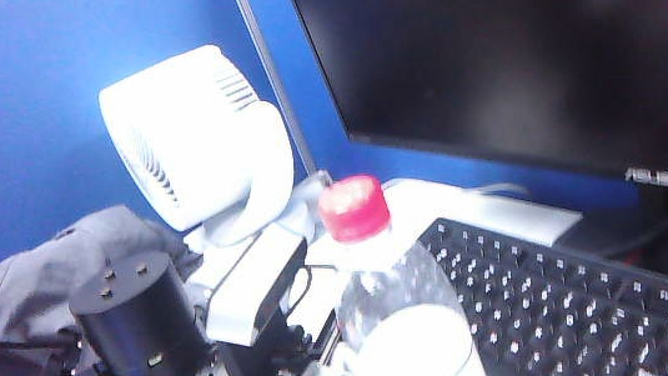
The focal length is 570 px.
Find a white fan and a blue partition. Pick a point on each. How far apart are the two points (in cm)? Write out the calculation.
White fan: at (205, 143), depth ≈ 66.1 cm
Blue partition: at (88, 74), depth ≈ 76.3 cm
Gap across the image ≈ 20.9 cm
Depth gap = 76.3 - 66.1 = 10.2 cm
Distance = sqrt(gap across the image^2 + depth gap^2) = sqrt(20.9^2 + 10.2^2) = 23.3 cm
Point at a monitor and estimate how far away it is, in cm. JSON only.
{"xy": [648, 174], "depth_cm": 35.9}
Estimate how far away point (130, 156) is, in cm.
71.9
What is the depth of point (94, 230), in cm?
63.8
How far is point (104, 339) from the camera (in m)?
0.321
